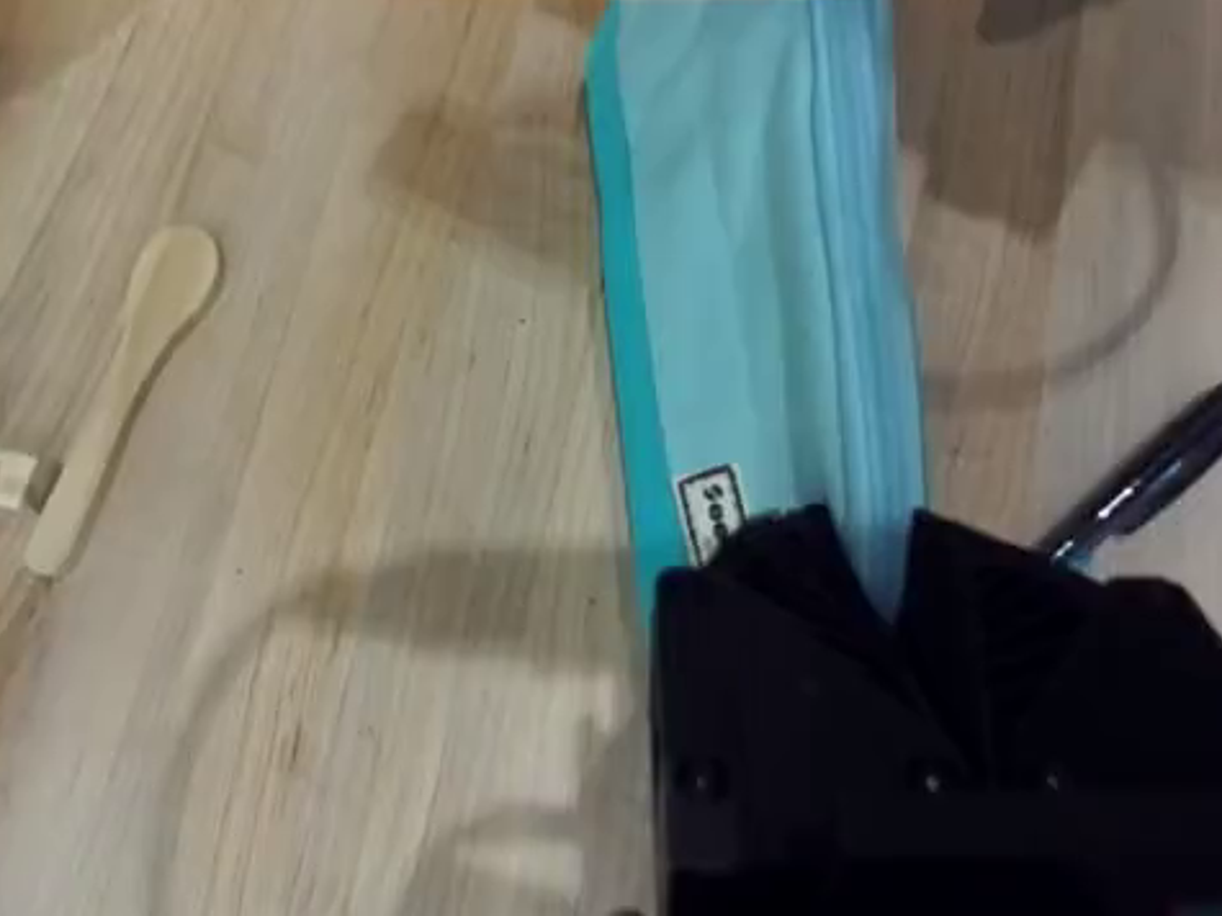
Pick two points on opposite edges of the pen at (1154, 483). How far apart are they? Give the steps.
Real span ≈ 1.7 cm
Opposite edges: (1130, 456), (1171, 502)
Span in pixels = √((1171 − 1130)² + (502 − 456)²) = 62 px
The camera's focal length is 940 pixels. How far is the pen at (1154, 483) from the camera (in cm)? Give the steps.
Distance = focal length × real span / span in pixels = 940 × 1.7 / 62 = 25.8 cm
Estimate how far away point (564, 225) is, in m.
0.293
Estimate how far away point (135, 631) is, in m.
0.267
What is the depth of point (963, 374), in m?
0.284
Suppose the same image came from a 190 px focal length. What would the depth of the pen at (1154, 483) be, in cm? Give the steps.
Distance = focal length × real span / span in pixels = 190 × 1.7 / 62 = 5.2 cm
